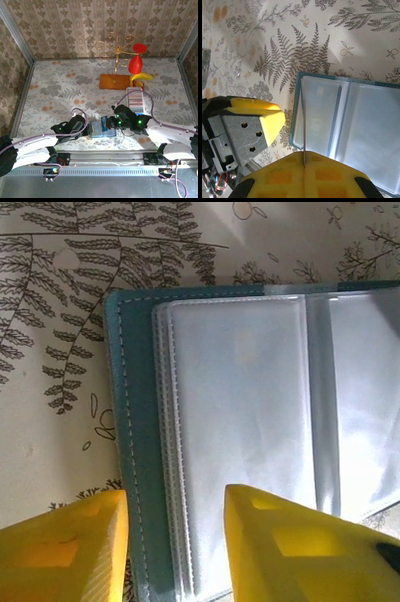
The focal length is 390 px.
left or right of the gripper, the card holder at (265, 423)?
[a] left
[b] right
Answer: b
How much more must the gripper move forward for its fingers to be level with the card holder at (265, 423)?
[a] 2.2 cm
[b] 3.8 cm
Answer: b
